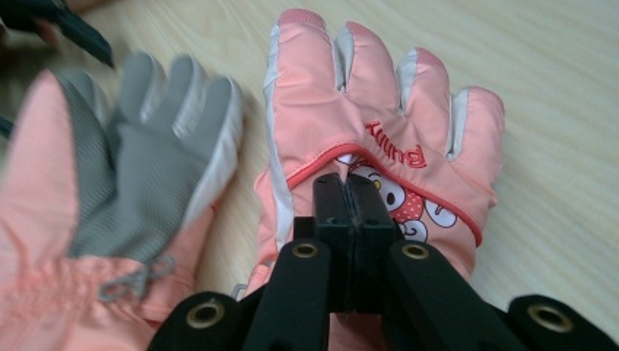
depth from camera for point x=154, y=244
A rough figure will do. 5 in
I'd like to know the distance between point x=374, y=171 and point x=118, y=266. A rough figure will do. 4 in
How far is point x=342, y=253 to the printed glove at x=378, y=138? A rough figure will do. 2 in
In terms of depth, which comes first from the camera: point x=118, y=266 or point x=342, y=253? Point x=342, y=253
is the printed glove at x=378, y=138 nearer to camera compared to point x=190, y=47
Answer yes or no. Yes
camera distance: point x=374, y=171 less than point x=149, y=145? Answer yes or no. Yes
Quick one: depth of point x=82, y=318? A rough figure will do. 5 in
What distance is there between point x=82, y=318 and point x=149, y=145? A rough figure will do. 3 in
